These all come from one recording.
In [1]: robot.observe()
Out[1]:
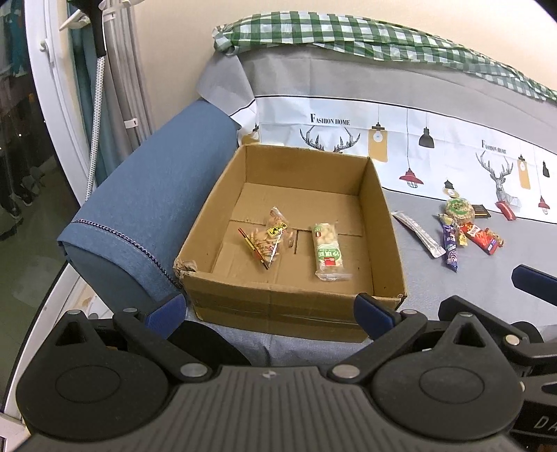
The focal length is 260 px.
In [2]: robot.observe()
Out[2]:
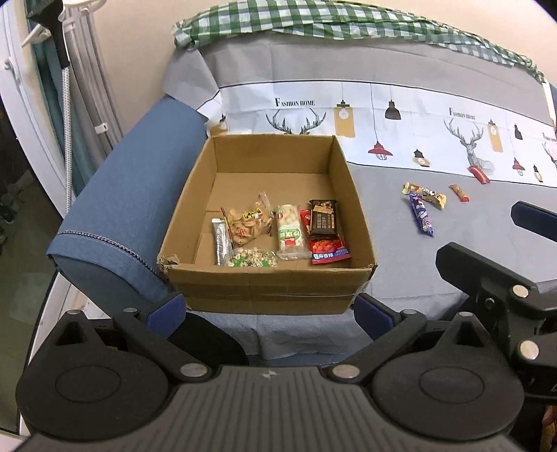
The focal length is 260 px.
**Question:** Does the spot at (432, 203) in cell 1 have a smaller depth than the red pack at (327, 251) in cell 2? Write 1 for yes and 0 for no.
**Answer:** 0

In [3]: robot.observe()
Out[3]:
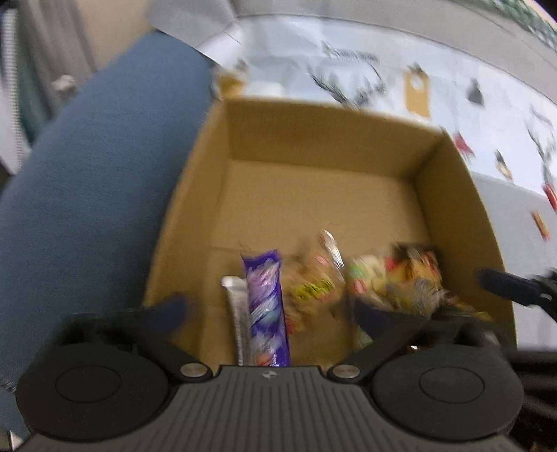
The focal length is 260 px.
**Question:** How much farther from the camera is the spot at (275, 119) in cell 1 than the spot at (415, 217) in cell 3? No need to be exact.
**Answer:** 41cm

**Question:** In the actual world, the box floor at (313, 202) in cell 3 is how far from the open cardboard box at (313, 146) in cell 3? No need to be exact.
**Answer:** 7cm

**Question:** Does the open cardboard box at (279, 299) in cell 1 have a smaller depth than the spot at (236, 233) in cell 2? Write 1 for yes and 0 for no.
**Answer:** 1

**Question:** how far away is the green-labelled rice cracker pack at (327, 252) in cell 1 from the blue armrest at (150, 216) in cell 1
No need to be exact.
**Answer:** 27cm

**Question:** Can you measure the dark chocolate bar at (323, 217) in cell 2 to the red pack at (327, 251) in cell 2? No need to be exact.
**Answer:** 7cm

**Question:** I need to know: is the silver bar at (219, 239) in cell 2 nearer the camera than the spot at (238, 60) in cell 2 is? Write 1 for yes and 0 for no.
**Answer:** 1

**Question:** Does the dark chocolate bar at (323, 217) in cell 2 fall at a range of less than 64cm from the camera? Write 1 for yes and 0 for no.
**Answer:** 1

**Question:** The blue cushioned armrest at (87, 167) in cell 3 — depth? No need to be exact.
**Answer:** 17cm

